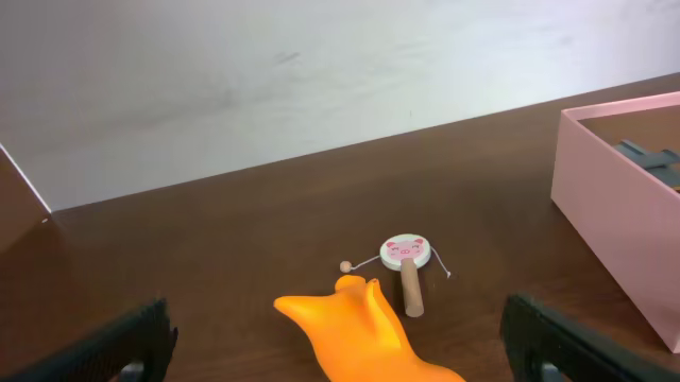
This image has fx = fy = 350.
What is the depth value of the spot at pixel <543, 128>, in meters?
Roughly 0.522 m.

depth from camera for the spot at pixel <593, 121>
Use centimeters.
Roughly 31.4 cm.

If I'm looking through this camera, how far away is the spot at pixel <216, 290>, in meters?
Roughly 0.373 m.

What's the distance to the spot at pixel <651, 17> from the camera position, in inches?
Roughly 21.6 in.

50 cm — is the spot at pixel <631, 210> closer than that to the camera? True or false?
True.

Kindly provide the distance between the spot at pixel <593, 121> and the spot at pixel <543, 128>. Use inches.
Roughly 8.8 in.

